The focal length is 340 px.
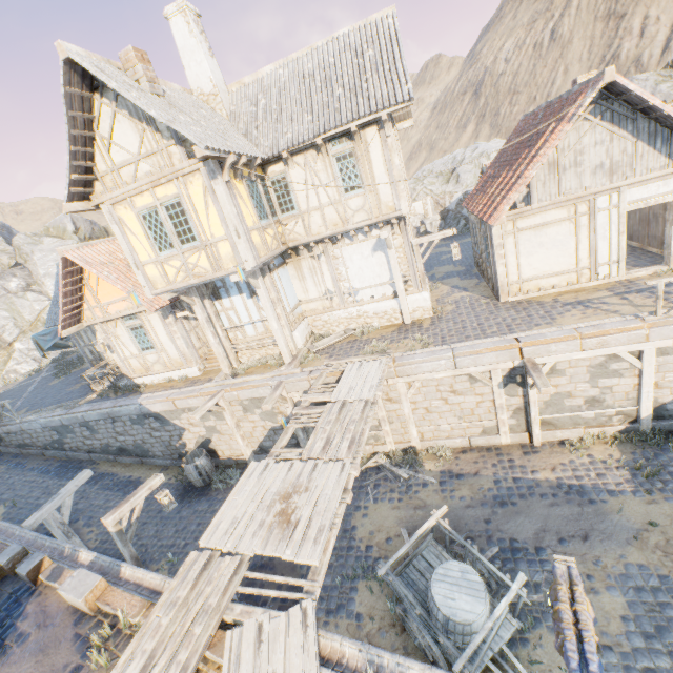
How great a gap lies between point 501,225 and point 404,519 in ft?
31.9

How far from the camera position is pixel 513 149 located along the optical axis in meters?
13.3

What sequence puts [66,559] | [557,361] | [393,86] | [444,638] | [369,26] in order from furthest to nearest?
[369,26], [393,86], [557,361], [66,559], [444,638]

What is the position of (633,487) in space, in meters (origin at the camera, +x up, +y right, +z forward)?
(-3.70, 7.29, 8.26)

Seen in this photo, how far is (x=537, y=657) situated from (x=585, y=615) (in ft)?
10.6

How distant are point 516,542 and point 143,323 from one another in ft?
48.9

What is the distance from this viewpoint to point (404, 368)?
33.6ft

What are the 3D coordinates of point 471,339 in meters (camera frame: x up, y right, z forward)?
(-0.08, 4.23, 10.52)

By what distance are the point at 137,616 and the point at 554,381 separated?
10.7 meters

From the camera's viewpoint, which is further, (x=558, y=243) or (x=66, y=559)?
(x=558, y=243)

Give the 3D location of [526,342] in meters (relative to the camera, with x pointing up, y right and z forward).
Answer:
(-0.16, 5.19, 9.20)

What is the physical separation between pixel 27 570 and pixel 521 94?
2781 inches

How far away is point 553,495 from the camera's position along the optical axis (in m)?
8.65

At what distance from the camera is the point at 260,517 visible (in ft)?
20.3

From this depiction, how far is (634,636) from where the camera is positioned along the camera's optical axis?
233 inches

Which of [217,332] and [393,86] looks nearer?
[393,86]

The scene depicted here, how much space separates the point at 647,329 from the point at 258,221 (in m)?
11.1

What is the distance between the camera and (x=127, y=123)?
897cm

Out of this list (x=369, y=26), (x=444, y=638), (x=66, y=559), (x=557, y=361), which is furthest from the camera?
(x=369, y=26)

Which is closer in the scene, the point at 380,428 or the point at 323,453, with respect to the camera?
the point at 323,453

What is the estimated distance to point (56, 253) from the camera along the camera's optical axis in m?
36.5

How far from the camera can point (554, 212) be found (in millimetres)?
10852

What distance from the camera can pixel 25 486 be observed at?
47.9 ft
